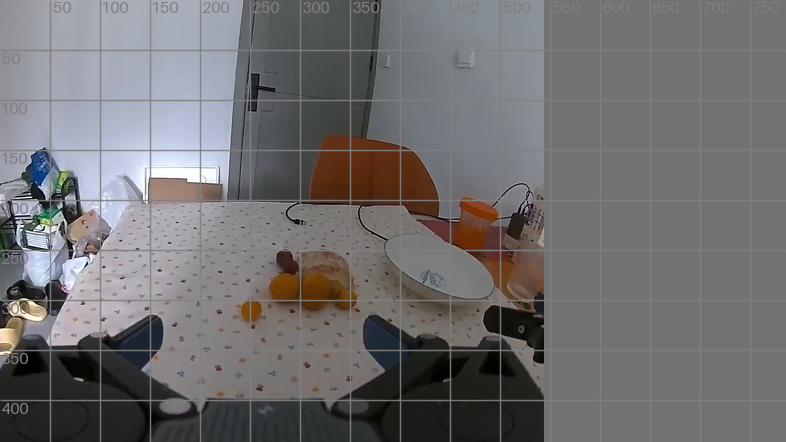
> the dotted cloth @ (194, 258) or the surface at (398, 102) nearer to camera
The dotted cloth @ (194, 258)
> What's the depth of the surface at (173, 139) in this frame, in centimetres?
172 cm
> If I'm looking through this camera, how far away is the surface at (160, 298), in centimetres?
36 cm
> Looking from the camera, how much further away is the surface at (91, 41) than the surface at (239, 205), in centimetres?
68 cm
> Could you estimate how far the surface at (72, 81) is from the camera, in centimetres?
143 cm
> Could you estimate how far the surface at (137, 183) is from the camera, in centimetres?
177 cm
